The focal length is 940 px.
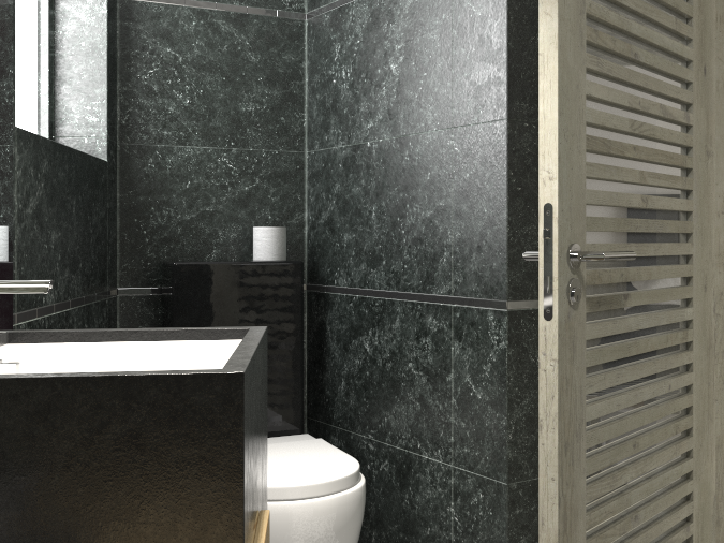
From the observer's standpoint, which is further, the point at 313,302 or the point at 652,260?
the point at 313,302

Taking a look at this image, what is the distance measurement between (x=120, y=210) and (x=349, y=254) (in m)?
0.88

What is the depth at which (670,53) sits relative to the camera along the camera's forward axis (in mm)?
2628

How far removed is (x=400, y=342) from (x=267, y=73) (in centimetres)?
130

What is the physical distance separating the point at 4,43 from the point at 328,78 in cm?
171

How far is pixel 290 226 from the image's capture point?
393 centimetres

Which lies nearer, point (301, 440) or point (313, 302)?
point (301, 440)

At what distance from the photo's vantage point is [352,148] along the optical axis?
3.61m

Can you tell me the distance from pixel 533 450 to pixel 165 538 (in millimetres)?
1578

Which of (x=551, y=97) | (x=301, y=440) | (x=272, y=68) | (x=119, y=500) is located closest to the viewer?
(x=119, y=500)

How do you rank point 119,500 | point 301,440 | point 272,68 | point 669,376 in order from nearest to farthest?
point 119,500
point 669,376
point 301,440
point 272,68

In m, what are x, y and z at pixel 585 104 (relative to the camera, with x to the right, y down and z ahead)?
(0.53, -0.40, 2.19)

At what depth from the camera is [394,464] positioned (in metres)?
3.38

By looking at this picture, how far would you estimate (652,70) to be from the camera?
2.54 meters

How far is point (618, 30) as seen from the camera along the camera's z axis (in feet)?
7.75

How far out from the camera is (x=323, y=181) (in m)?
3.82

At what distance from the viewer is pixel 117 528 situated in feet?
5.01

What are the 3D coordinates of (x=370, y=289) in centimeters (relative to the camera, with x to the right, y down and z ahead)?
(4, 6, 351)

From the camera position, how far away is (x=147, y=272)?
3.74 meters

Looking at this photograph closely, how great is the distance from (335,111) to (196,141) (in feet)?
1.82

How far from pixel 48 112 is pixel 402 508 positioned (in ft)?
6.11

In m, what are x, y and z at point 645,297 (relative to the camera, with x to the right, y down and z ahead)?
(0.77, 0.07, 2.48)
